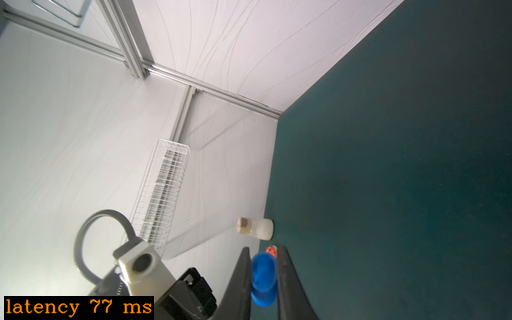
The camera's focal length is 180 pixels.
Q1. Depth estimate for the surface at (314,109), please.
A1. 53.3 cm.

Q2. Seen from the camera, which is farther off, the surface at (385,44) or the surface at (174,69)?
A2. The surface at (174,69).

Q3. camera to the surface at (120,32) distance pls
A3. 48.3 cm.

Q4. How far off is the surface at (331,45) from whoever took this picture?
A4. 47.2 cm.

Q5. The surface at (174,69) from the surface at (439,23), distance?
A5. 72.9 cm.

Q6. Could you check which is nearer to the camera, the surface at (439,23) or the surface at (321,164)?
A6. The surface at (439,23).

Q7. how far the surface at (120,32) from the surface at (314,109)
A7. 56.8 cm.

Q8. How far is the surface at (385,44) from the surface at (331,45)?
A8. 15.5 cm.

